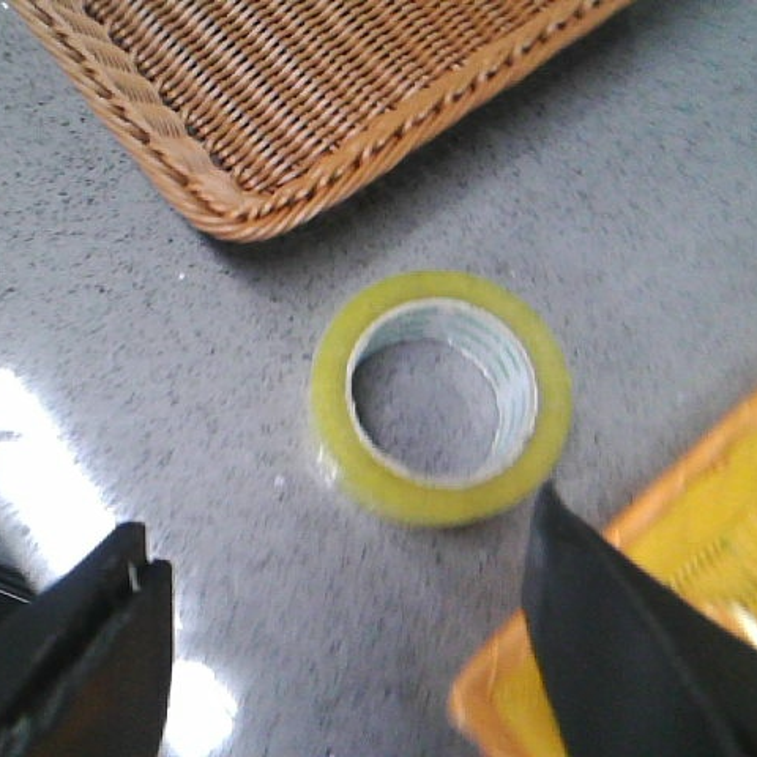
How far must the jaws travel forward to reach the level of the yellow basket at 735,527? 213 millimetres
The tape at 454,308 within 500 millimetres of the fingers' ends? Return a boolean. true
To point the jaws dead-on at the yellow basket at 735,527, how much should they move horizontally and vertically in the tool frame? right: 182 millimetres, down: 127 millimetres
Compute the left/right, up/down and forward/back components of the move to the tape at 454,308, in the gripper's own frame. right: 50 millimetres, down: 27 millimetres, forward: 229 millimetres
